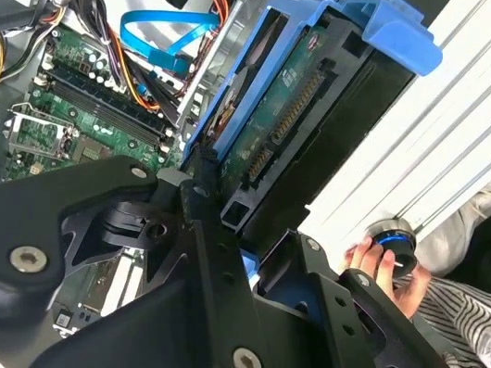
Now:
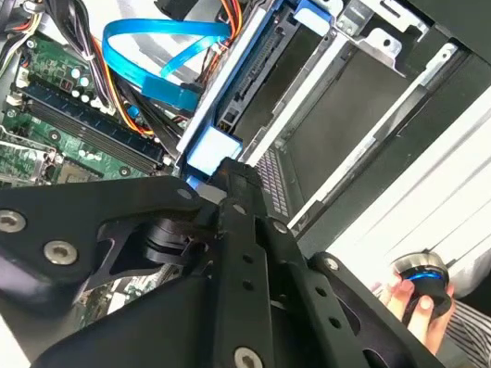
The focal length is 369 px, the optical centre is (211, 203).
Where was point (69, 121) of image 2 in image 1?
[86, 99]
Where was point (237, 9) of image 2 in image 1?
[225, 3]
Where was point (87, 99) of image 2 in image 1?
[102, 80]
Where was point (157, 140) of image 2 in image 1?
[160, 115]
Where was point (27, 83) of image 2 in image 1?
[52, 66]
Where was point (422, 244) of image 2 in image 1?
[392, 212]
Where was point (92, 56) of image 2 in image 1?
[108, 41]
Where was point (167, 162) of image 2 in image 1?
[169, 134]
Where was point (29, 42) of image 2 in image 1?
[54, 31]
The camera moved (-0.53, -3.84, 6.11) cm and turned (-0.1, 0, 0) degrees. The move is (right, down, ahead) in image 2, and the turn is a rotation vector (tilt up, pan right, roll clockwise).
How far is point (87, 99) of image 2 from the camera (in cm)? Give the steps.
In image 1: (102, 80)
Lens distortion: small
With the camera's turn undone = (102, 80) rotated by (0.1, 0, 0) degrees = (102, 79)
Shift in y = 79 - 99 = -20 px
Pixels from centre = 79 - 203 = -124 px
Depth = (focal length × move down - pixels from centre × move ahead) / shift = (369 × (-3.84) - (-124) × 6.11) / (-20) = (-1416.96 - (-757.64)) / (-20) = -659.32 / (-20) = 33.0 cm
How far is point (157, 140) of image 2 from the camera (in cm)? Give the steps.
In image 1: (160, 115)
Lens distortion: small
With the camera's turn undone = (160, 115) rotated by (0.1, 0, 0) degrees = (160, 114)
Shift in y = 114 - 140 = -26 px
Pixels from centre = 114 - 203 = -89 px
Depth = (focal length × move down - pixels from centre × move ahead) / shift = (369 × (-3.84) - (-89) × 6.11) / (-26) = (-1416.96 - (-543.79)) / (-26) = -873.17 / (-26) = 33.6 cm
